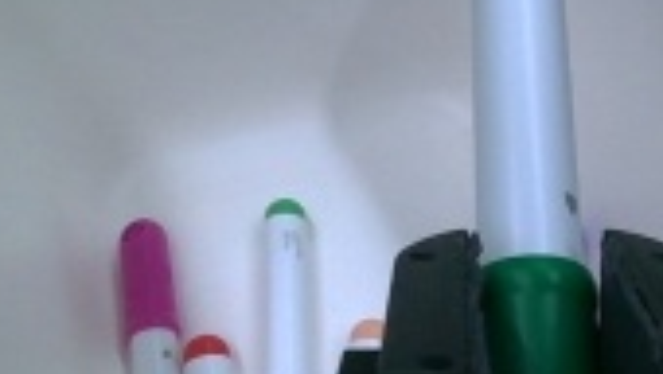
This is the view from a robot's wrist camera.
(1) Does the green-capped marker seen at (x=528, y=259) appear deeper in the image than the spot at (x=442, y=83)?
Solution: Nope.
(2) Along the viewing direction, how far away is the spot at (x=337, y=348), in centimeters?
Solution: 28.1 cm.
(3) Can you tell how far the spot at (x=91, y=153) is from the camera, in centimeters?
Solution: 30.8 cm.
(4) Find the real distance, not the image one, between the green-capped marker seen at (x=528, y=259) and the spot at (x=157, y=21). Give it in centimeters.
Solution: 22.2 cm.
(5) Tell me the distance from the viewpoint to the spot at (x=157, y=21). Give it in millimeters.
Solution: 291 mm.
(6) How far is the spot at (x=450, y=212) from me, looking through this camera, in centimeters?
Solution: 31.1 cm.
